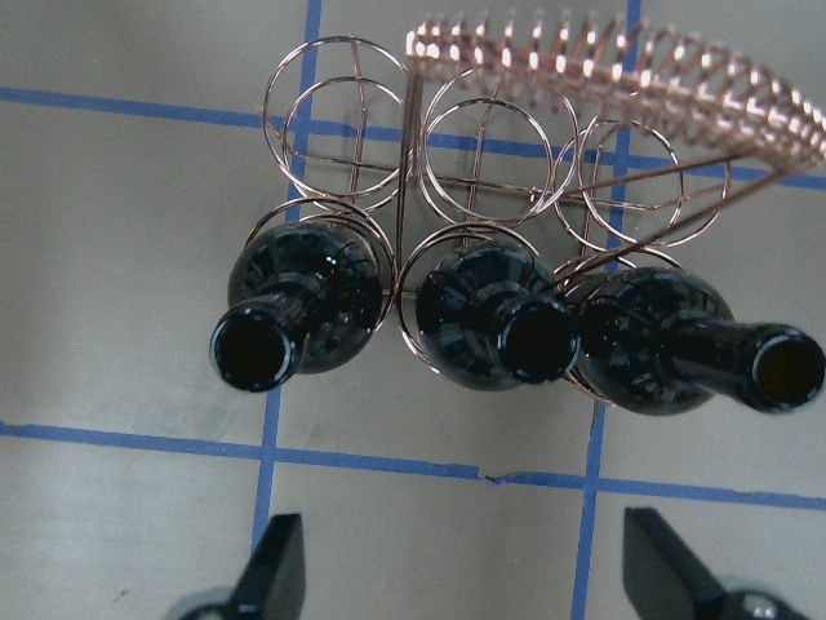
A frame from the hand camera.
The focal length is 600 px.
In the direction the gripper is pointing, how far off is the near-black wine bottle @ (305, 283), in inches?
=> Still 3 in.
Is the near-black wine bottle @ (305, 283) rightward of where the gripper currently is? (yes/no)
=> No
